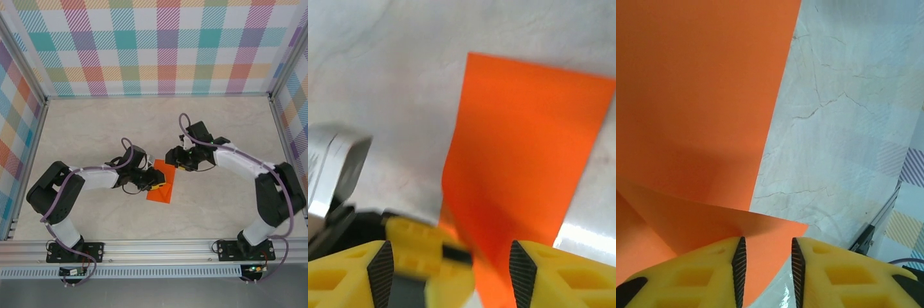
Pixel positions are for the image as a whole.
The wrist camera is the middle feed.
Which way is the paper near <528, 149> from the gripper, left or right? Right, that's it.
The paper near <528, 149>: how far in front of the fingers, along the direction the hand points? About 82 millimeters along the axis.
